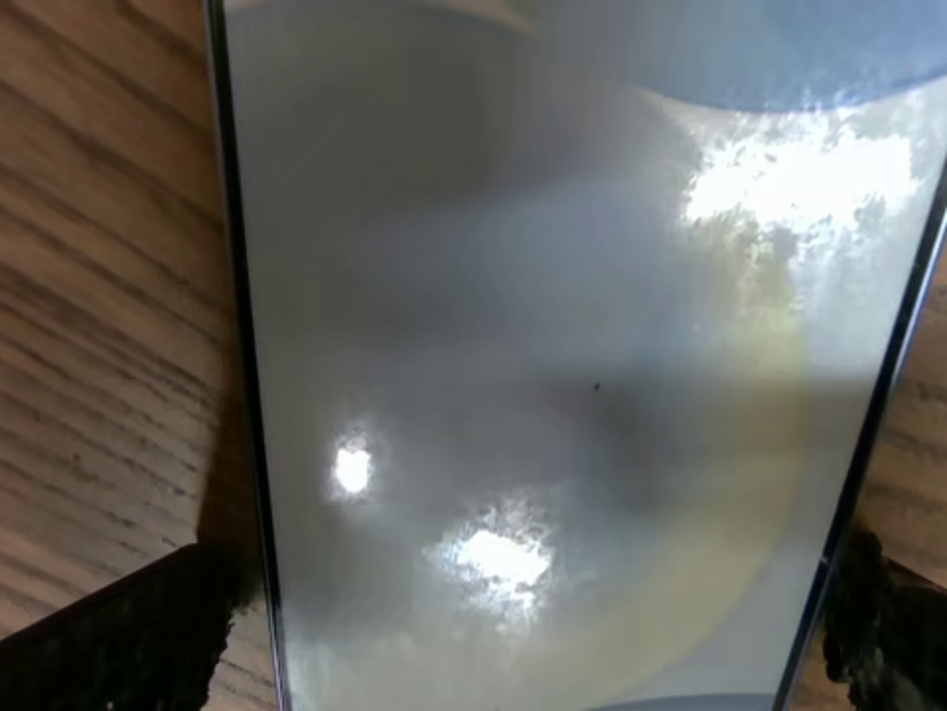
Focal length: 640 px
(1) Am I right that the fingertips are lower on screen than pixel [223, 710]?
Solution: no
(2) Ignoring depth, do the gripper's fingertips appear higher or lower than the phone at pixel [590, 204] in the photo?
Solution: lower
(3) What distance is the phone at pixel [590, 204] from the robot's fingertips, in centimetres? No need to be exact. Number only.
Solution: 6
